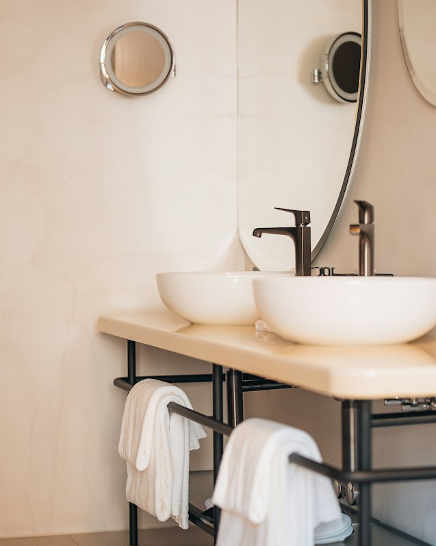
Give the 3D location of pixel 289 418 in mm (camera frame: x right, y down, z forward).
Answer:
(229, 462, 3011)

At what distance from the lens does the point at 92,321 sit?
320 centimetres

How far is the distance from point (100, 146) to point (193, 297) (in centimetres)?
92

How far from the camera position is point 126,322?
2.78 meters

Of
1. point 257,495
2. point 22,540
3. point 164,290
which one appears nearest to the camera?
point 257,495

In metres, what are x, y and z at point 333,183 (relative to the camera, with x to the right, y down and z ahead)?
(0.32, -0.25, 2.64)

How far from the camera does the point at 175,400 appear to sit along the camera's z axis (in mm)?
2469

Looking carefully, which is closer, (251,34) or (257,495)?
(257,495)

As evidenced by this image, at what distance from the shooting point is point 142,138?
127 inches

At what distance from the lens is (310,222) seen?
2632 millimetres

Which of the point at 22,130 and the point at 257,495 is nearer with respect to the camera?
the point at 257,495

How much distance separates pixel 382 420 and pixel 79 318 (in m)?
1.63

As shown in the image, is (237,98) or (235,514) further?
(237,98)

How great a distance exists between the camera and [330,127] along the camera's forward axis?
265cm

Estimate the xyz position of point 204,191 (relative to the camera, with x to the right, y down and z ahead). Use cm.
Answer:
(-4, -28, 330)

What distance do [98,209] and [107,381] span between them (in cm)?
58

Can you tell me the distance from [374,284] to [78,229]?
1.69 meters

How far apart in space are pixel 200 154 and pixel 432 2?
1288 millimetres

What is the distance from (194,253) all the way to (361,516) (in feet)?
6.08

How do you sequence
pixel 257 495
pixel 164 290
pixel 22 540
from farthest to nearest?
pixel 22 540 → pixel 164 290 → pixel 257 495

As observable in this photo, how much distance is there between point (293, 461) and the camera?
168cm

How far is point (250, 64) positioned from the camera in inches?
127

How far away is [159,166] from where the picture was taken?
325 cm
